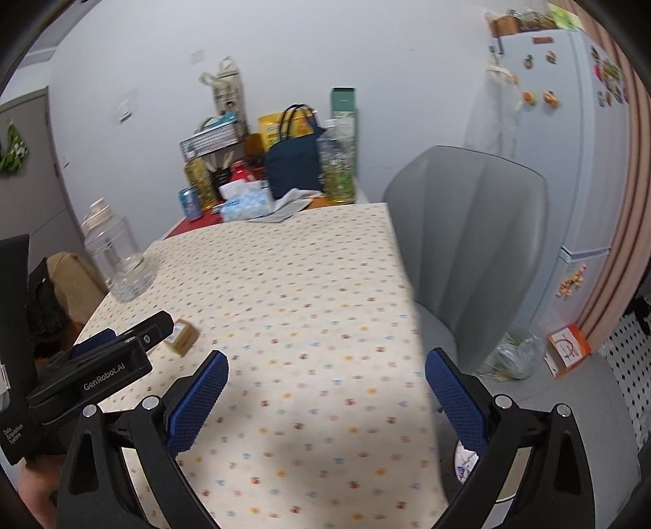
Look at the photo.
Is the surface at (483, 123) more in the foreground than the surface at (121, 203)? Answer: Yes.
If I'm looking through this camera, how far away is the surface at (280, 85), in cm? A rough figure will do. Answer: About 78 centimetres.
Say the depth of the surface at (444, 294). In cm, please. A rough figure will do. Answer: 65 centimetres from the camera.
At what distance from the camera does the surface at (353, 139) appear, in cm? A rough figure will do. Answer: 87 centimetres from the camera.
